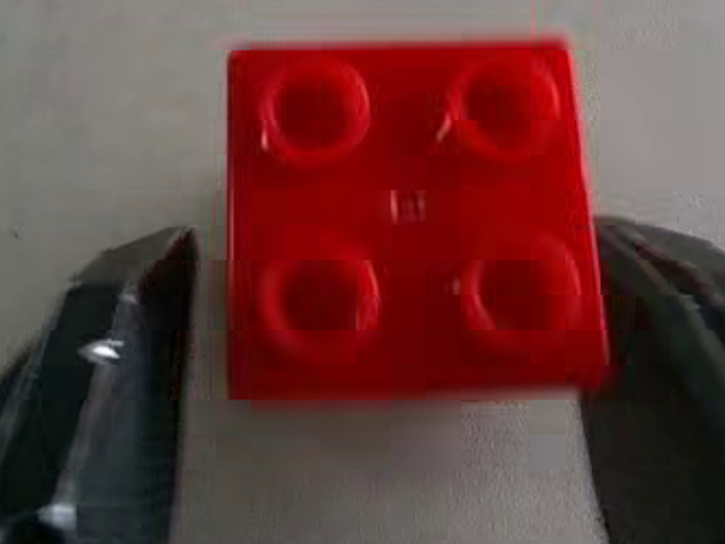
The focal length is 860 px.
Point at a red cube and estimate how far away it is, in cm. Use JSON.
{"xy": [416, 247], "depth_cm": 7.8}
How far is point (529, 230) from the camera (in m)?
0.077
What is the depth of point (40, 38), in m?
0.120
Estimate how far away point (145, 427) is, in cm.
8.0
